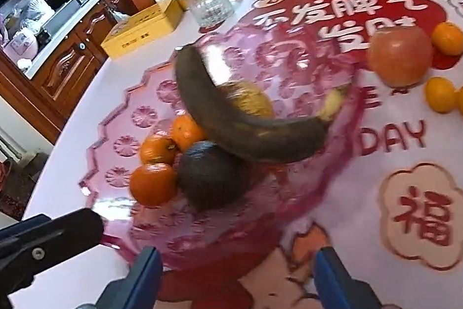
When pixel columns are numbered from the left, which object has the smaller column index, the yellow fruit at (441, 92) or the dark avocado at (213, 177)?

the dark avocado

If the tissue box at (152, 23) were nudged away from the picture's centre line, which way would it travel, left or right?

left

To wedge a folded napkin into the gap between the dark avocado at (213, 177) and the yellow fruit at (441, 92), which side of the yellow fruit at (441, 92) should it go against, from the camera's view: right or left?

left

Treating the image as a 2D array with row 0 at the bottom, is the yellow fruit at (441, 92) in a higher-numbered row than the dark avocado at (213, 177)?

yes

